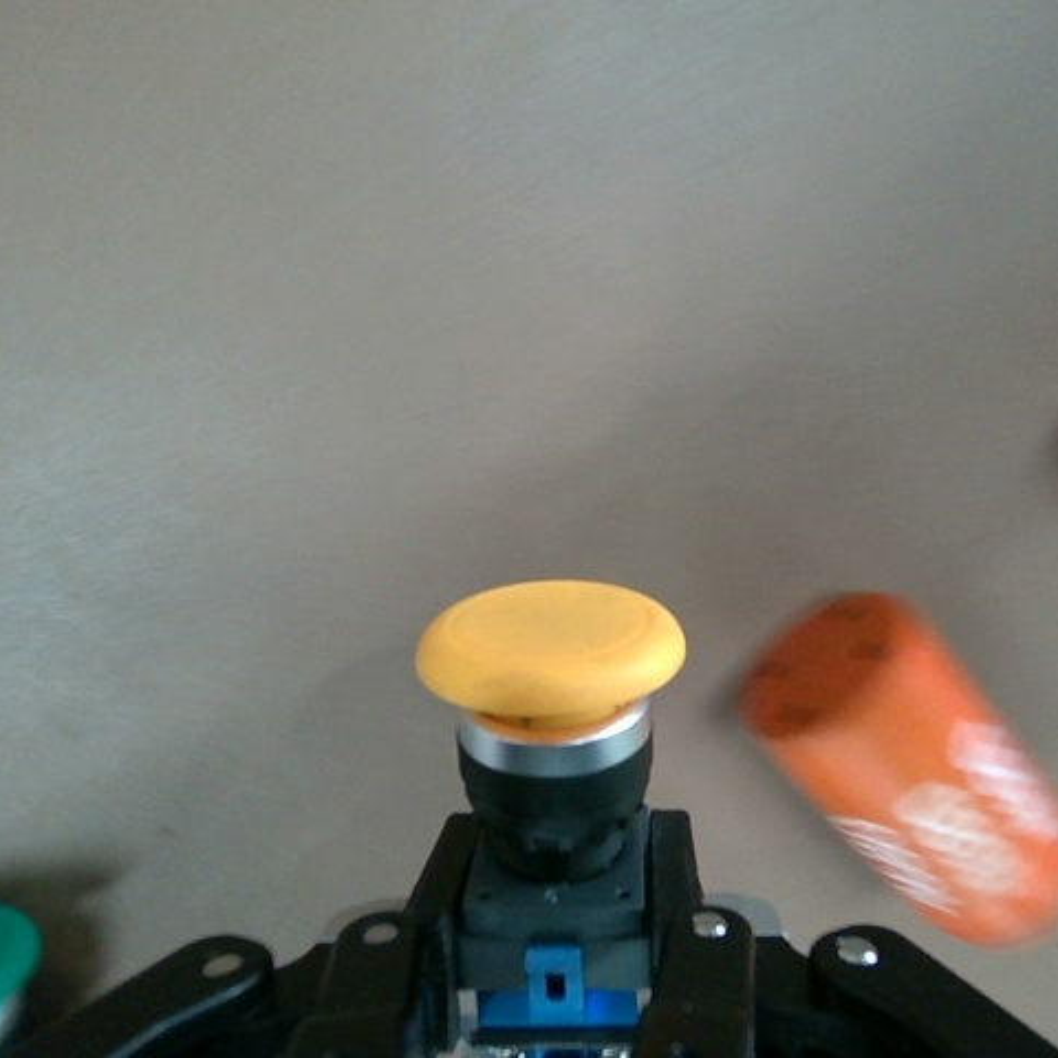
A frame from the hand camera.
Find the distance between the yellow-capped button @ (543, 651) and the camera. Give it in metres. Approximately 0.122 metres
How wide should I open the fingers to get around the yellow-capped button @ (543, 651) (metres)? Approximately 0.039 metres
